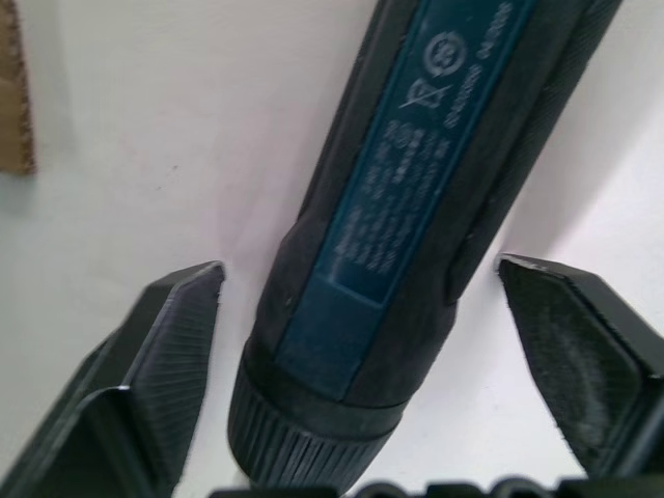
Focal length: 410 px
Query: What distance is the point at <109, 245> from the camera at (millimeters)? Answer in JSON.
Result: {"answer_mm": 100}
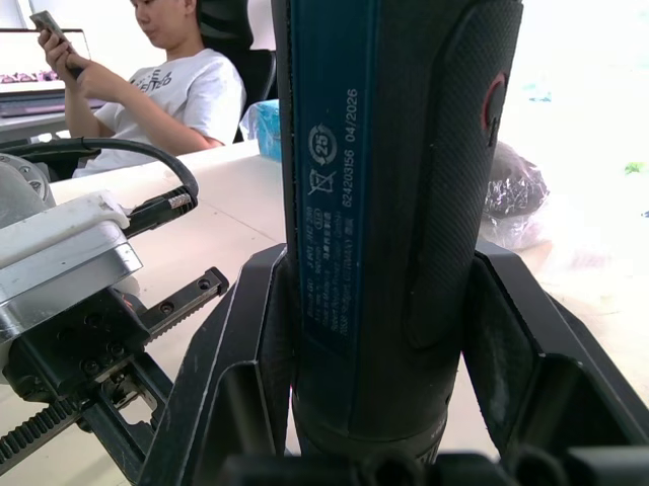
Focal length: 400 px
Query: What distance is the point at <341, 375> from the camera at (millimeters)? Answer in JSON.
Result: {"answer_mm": 74}
